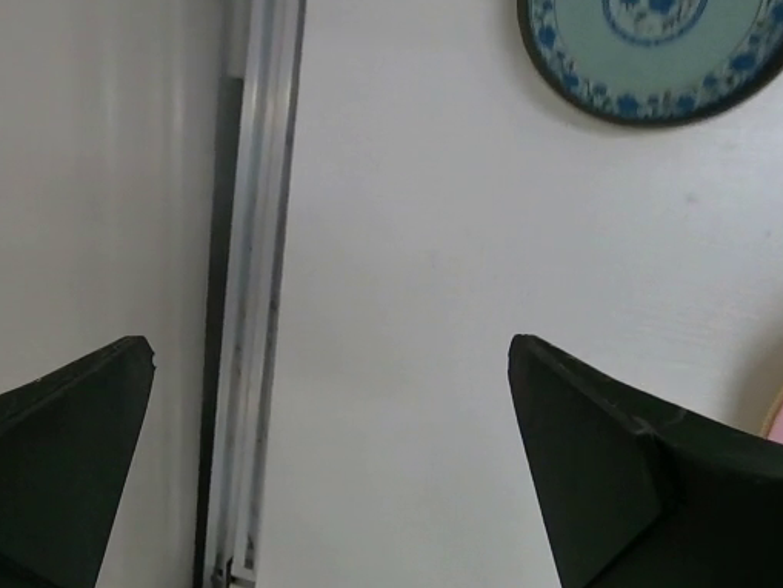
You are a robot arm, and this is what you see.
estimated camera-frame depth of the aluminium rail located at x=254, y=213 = 42.8 centimetres
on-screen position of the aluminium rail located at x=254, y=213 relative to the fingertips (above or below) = above
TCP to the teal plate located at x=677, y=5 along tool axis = 23.9 centimetres
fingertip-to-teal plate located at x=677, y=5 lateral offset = 18.6 centimetres to the right
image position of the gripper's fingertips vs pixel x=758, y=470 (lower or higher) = higher
